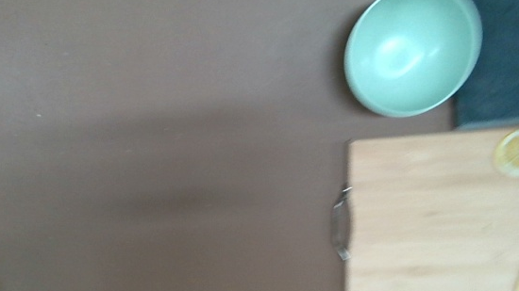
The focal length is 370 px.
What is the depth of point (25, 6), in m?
0.462
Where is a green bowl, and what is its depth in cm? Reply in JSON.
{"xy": [412, 48], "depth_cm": 42.3}
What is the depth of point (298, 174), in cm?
49.7
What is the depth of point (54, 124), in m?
0.510
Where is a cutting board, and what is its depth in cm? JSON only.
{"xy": [434, 209], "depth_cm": 48.0}
